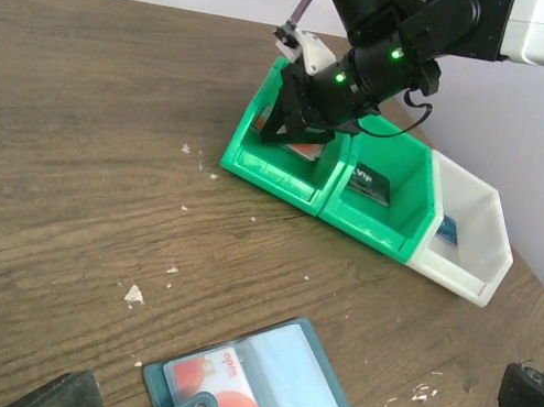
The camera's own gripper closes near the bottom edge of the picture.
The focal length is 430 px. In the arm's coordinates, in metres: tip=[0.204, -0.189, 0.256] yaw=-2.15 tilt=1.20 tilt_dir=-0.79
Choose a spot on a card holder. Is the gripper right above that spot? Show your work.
Card holder: pixel (245, 404)
Going straight down, the gripper lands: below the picture
Gap right in the picture ≈ 0.075 m
Gap up in the picture ≈ 0.085 m
Picture right, in the arm's axes = (cos(yaw), sin(yaw)) = (cos(-2.15), sin(-2.15)) = (-0.547, -0.837)
Picture up, in the arm's axes = (-sin(yaw), cos(yaw)) = (0.837, -0.547)
Move = gap right × picture right + gap up × picture up = 0.075 × (-0.547, -0.837) + 0.085 × (0.837, -0.547) = (0.030, -0.109) m
Goal = tip + move = (0.204, -0.189) + (0.030, -0.109) = (0.234, -0.298) m
Distance to move = √(0.030² + (-0.109)²) = 0.113 m
Lined up (within 0.02 m)? 0.113 ≥ 0.02, so no
